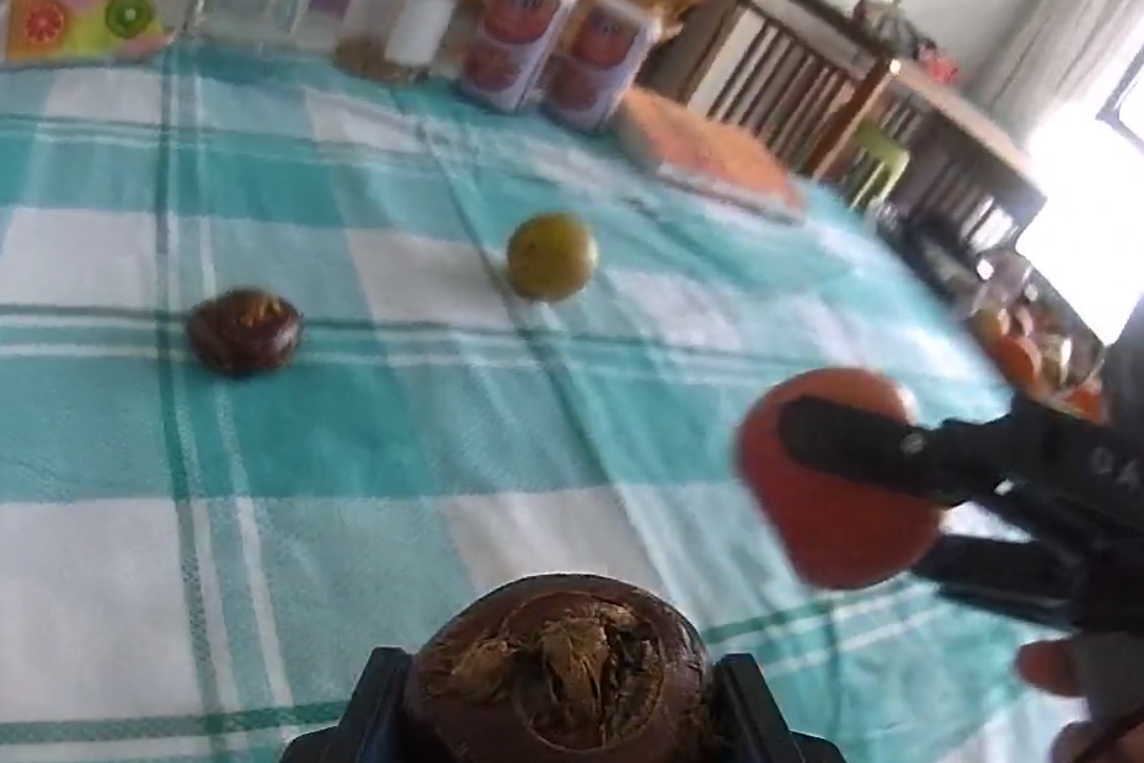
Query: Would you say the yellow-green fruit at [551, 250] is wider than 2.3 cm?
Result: Yes.
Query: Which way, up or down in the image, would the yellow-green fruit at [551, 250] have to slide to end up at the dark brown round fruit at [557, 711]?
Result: down
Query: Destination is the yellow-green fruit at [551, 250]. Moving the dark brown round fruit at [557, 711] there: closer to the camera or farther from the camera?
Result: farther
